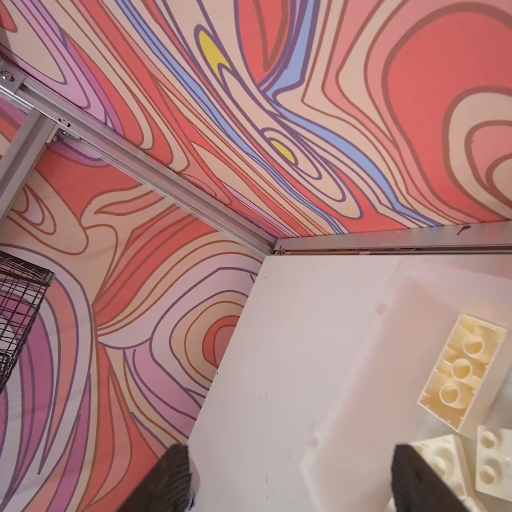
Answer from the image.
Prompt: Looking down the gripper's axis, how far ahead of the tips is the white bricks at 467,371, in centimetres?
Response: I'd say 10.4 centimetres.

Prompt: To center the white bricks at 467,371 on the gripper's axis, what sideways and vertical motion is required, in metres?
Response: It's 0.115 metres right and 0.060 metres down in the gripper's frame.

